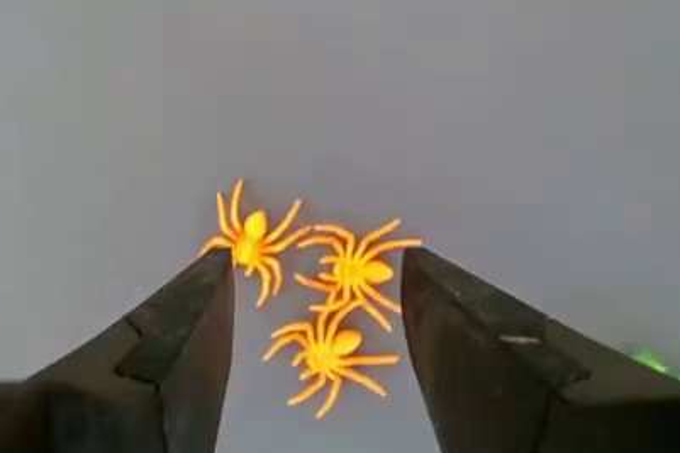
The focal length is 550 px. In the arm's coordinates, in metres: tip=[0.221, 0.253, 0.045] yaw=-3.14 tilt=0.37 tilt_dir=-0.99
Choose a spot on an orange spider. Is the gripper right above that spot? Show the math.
Orange spider: at (255, 243)
Spot straight below the gripper: (344, 237)
Offset right in the picture ≈ -0.026 m
Offset up in the picture ≈ -0.002 m
Picture right, in the arm's axes = (cos(yaw), sin(yaw)) = (cos(-3.14), sin(-3.14)) = (-1.000, -0.002)
Picture up, in the arm's axes = (-sin(yaw), cos(yaw)) = (0.002, -1.000)
Move = offset right · picture right + offset up · picture up = -0.026 · (-1.000, -0.002) + (-0.002) · (0.002, -1.000) = (0.026, 0.002) m
Goal = tip + move = (0.221, 0.253) + (0.026, 0.002) = (0.247, 0.255) m
Length of the move = √(0.026² + 0.002²) = 0.026 m
Lined up (within 0.02 m)? 0.026 ≥ 0.02, so no
